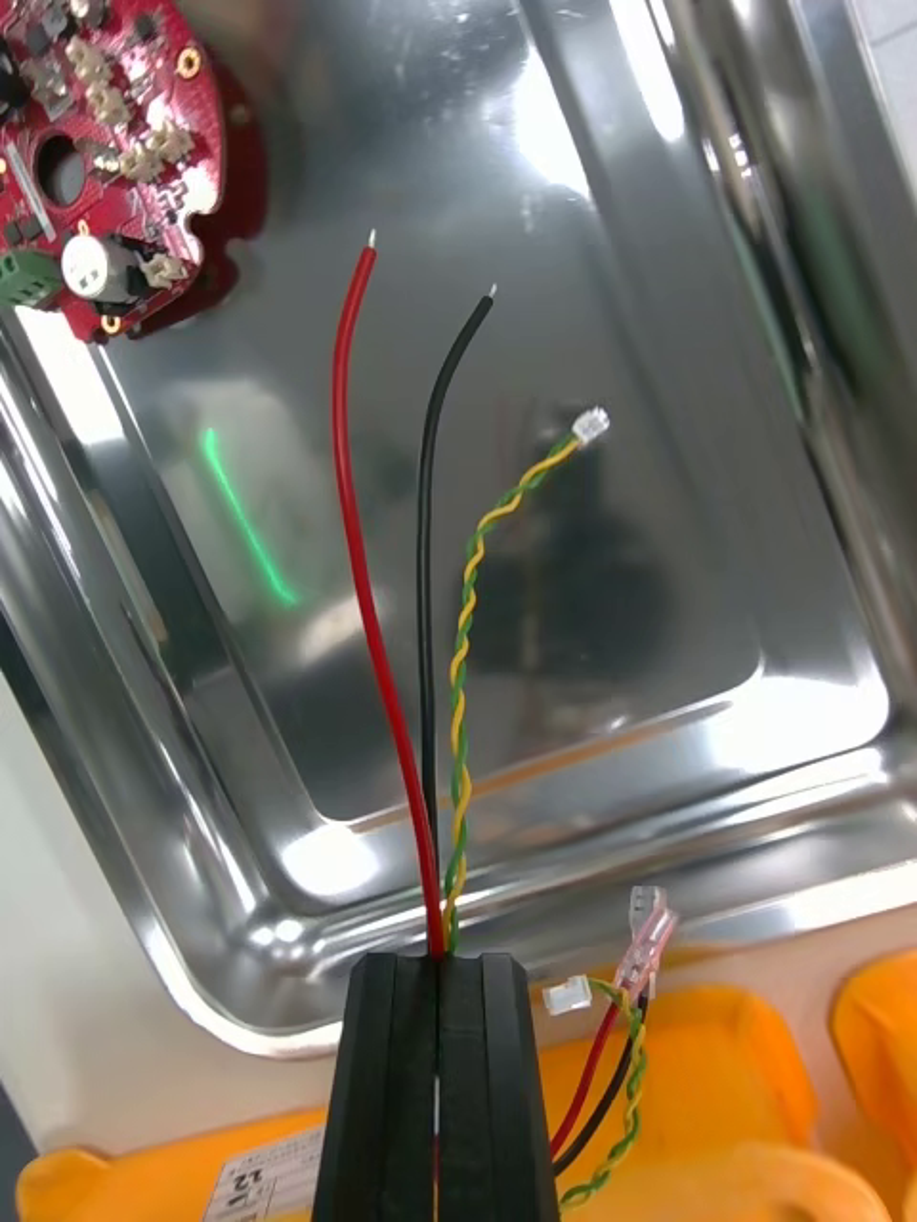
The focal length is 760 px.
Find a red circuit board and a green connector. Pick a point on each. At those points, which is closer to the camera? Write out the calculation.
Red circuit board: pixel (163, 73), depth ≈ 18.9 cm
Green connector: pixel (37, 287), depth ≈ 21.0 cm
Compare the depths: 18.9 < 21.0
Closer: red circuit board
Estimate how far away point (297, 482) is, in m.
0.22
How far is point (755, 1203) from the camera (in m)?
0.17
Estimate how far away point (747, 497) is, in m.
0.20
